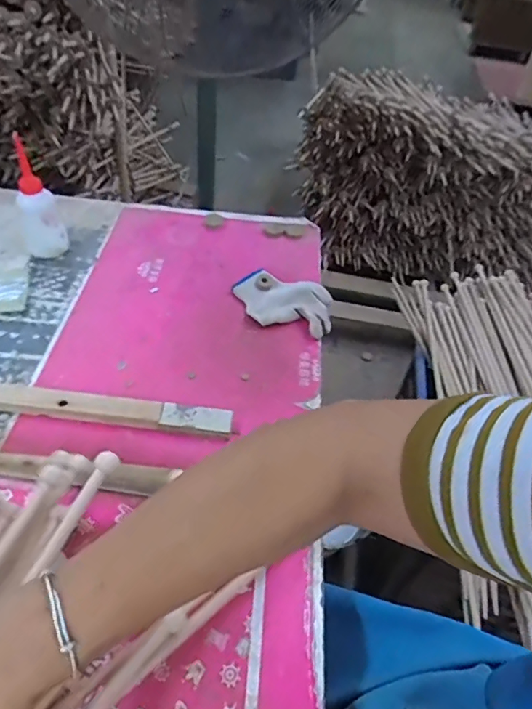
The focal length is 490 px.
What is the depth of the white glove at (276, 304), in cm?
72.2
